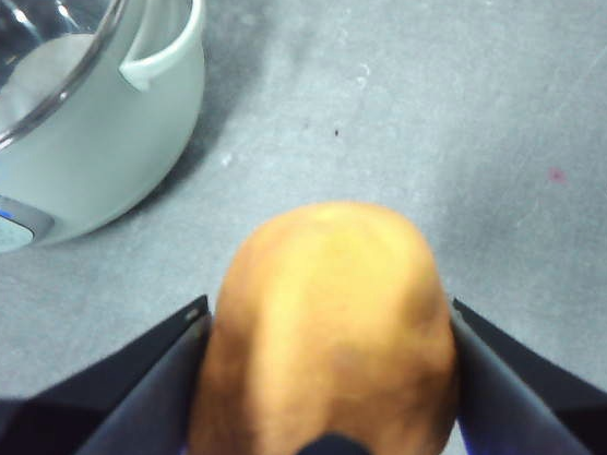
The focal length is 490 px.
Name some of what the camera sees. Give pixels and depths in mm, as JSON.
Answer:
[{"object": "orange-brown potato", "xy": [333, 325], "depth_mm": 91}]

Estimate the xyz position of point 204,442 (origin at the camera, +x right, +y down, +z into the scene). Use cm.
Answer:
(-2.0, 4.4, 10.2)

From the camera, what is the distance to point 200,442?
0.10m

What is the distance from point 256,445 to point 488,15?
15.28 inches

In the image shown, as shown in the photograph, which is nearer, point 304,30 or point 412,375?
point 412,375

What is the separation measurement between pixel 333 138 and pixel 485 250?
138 mm

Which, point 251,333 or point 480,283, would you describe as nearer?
point 251,333

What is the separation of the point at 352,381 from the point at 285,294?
2.0 centimetres

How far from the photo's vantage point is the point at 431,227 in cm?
34.3

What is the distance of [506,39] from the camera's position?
1.221ft

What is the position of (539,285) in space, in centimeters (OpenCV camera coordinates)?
(15.7, 3.8, 32.3)

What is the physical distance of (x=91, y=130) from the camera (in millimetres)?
275

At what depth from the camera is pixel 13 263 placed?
38.4cm

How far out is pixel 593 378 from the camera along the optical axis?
30.5 centimetres

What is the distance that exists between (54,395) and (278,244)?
0.05 meters

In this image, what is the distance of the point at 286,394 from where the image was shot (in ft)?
0.29

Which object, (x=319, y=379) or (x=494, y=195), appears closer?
(x=319, y=379)

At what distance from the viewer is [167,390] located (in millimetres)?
100
